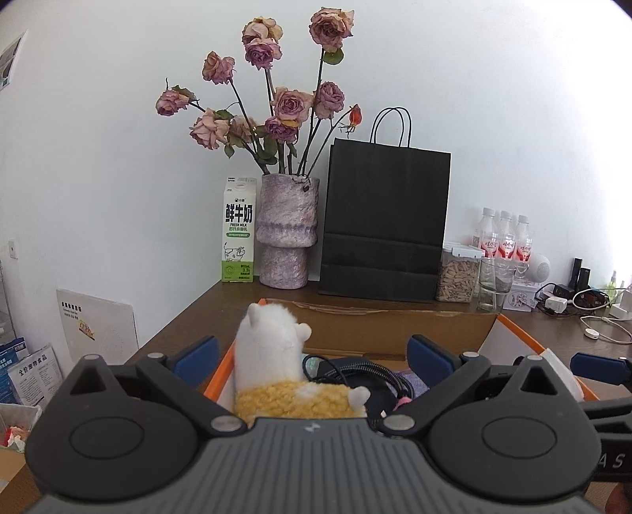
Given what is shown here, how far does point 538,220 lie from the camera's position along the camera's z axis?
661mm

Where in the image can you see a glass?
[490, 285]

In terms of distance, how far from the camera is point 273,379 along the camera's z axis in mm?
196

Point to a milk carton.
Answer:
(237,233)

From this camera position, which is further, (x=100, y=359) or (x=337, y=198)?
(x=337, y=198)

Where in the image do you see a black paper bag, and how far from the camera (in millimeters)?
(385, 221), 592 millimeters

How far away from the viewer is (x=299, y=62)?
0.623m

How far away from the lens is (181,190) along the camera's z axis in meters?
0.713

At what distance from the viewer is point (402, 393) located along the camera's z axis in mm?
227

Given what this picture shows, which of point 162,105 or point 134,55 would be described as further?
point 134,55

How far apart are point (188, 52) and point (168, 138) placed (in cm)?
26.8

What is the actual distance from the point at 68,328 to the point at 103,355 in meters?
0.211

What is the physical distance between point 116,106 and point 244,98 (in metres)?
0.438

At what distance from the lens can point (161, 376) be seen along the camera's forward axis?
7.7cm

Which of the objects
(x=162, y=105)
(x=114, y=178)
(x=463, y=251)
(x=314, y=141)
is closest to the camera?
(x=162, y=105)

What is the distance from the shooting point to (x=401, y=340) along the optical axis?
1.213 feet

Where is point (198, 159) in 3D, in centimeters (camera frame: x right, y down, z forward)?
(-30.0, -27.1, 69.3)

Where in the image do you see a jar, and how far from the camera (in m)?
(458, 276), 0.605 m

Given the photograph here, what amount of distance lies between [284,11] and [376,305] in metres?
0.805

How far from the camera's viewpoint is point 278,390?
0.188 meters

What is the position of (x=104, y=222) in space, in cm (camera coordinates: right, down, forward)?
(-64.9, -13.0, 74.5)
